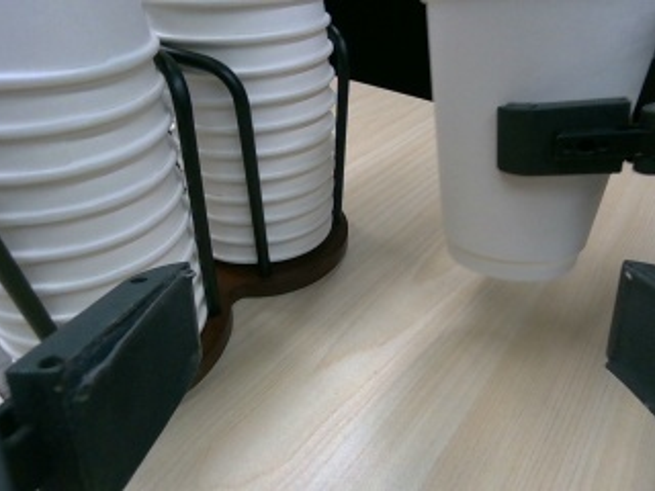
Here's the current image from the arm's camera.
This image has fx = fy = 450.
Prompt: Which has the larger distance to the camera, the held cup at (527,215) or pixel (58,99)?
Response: the held cup at (527,215)

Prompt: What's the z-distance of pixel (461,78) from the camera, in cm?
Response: 15.3 centimetres

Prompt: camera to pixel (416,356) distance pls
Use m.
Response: 0.222 metres

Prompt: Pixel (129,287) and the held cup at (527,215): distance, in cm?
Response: 14.0 centimetres

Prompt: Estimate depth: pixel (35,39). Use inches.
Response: 4.9 inches

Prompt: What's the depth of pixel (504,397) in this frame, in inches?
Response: 7.9 inches

